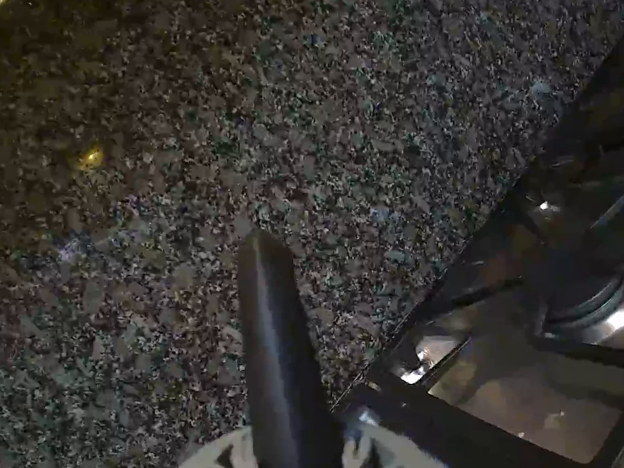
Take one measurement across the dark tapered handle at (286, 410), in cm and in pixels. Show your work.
Real span ≈ 1.7 cm
Edges: (249, 421), (327, 398)
Span in the image = √((327 − 249)² + (421 − 398)²) = 81 px
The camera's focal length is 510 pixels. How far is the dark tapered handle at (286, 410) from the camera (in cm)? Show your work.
Distance = focal length × real span / span in the image = 510 × 1.7 / 81 = 10.7 cm
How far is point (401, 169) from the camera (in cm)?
52.0
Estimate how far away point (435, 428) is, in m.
0.334
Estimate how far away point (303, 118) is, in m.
0.483
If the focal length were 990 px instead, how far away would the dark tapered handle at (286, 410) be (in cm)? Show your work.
Distance = focal length × real span / span in the image = 990 × 1.7 / 81 = 20.8 cm
